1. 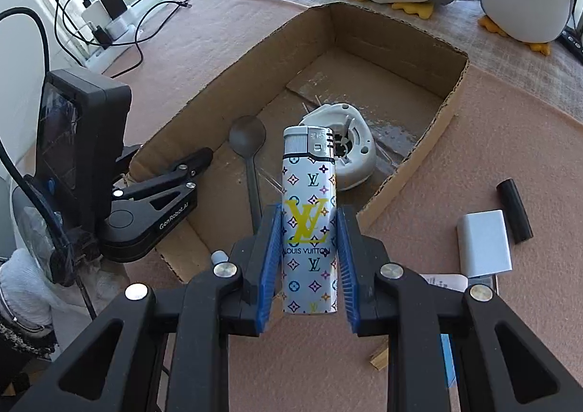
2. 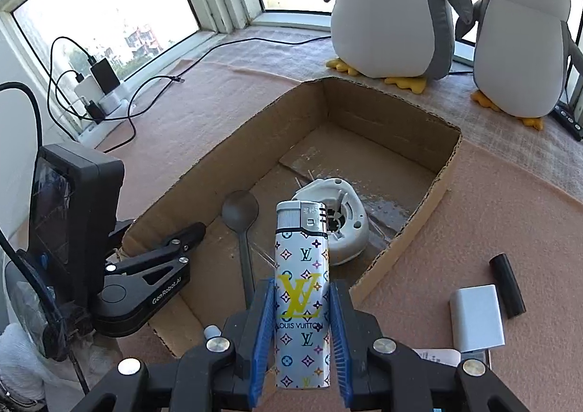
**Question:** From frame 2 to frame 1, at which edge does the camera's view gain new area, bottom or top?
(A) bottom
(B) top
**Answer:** (A)

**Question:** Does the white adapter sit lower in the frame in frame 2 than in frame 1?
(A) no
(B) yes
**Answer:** (B)

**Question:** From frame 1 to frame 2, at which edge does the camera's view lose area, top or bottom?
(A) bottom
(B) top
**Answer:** (A)

